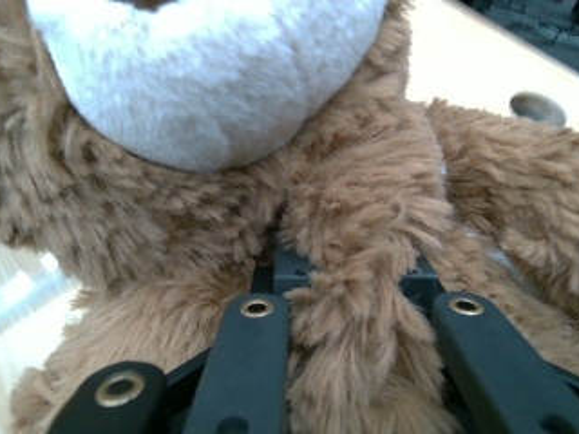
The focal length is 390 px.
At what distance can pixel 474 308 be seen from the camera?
7.1 cm

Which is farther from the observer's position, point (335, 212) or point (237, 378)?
point (335, 212)

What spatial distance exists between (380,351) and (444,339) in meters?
0.011

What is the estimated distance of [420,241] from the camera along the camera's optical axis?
84 millimetres

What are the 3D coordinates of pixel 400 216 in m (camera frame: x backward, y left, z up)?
(-0.084, -0.024, 0.000)

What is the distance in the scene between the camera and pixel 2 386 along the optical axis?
7.78 inches

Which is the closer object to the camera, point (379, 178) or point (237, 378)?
point (237, 378)

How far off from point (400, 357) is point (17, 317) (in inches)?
8.85

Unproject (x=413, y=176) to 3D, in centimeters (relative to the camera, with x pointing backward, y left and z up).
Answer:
(-8.9, -2.8, 0.9)

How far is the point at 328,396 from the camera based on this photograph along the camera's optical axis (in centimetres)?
6.6

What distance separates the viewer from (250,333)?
6.5cm

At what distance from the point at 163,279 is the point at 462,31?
435mm

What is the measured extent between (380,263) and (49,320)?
0.682ft

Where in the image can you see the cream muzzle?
[210,73]

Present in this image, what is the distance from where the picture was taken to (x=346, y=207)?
8.5cm

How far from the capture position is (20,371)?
0.202 meters

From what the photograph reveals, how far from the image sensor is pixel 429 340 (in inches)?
2.75

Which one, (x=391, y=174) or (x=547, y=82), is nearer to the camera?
(x=391, y=174)
